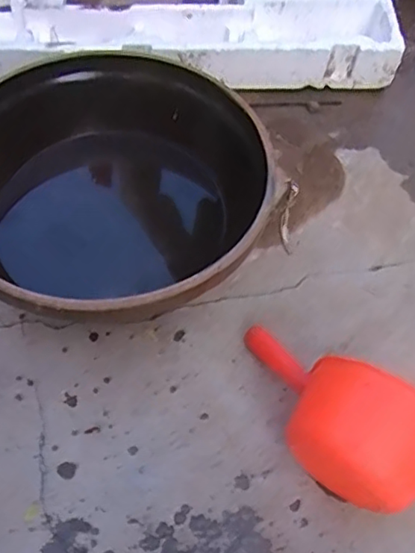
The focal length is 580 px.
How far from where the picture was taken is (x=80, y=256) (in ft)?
2.772

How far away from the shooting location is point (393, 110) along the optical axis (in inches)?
43.96

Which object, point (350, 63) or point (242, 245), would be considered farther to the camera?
point (350, 63)

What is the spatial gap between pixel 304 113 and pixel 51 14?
1.646 ft

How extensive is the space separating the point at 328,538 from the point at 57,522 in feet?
1.048

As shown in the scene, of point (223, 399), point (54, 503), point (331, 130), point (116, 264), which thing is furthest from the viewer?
point (331, 130)

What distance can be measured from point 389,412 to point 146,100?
22.82 inches

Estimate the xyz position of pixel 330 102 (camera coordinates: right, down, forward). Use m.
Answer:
(0.223, -0.317, 1.121)

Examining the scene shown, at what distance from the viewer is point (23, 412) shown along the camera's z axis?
28.75 inches

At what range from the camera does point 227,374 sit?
2.565 feet

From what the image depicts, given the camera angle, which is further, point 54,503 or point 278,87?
point 278,87

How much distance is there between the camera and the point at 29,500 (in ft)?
2.189

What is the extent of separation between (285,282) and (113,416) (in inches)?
12.71

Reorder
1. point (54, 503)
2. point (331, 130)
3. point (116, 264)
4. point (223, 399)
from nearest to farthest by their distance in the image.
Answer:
point (54, 503), point (223, 399), point (116, 264), point (331, 130)

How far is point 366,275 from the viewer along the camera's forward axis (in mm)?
893

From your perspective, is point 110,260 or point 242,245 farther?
point 110,260

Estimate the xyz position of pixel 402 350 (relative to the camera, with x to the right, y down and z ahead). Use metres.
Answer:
(0.270, 0.104, 0.829)

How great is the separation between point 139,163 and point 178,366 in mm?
335

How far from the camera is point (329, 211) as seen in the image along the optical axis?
964mm

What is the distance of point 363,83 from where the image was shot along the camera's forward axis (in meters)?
1.126

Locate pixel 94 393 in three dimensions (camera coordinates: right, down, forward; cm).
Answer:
(-15.1, 15.6, 75.4)

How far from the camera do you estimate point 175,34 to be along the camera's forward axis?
1133mm

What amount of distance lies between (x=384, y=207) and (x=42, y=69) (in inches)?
22.61
